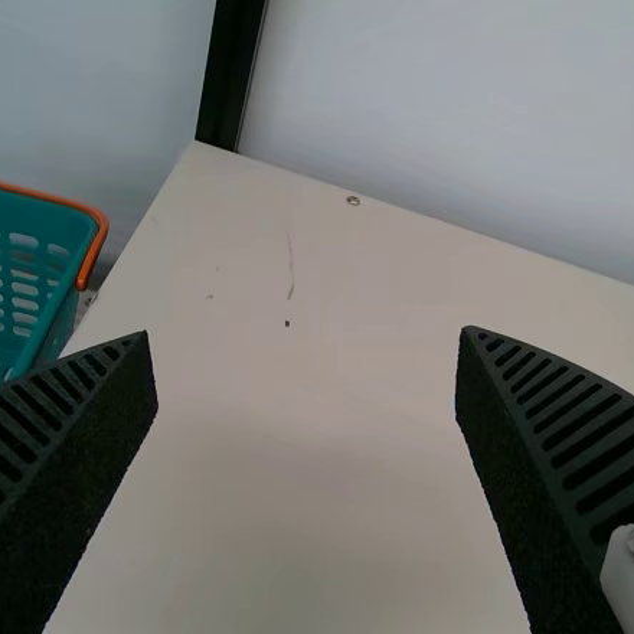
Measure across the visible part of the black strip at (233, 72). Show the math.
Physical size ≈ 4.1 cm
Opposite edges: (206, 66), (251, 76)
Size in pixels = √((251 − 206)² + (76 − 66)²) = 46 px
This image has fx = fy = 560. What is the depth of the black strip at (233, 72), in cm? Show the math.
Distance = focal length × physical size ÷ size in pixels = 560 × 4.1 ÷ 46 = 49.9 cm
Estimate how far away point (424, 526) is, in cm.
33.1
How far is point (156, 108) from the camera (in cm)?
56.8
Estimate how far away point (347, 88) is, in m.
0.549
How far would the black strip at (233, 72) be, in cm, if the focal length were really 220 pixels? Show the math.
Distance = focal length × physical size ÷ size in pixels = 220 × 4.1 ÷ 46 = 19.6 cm
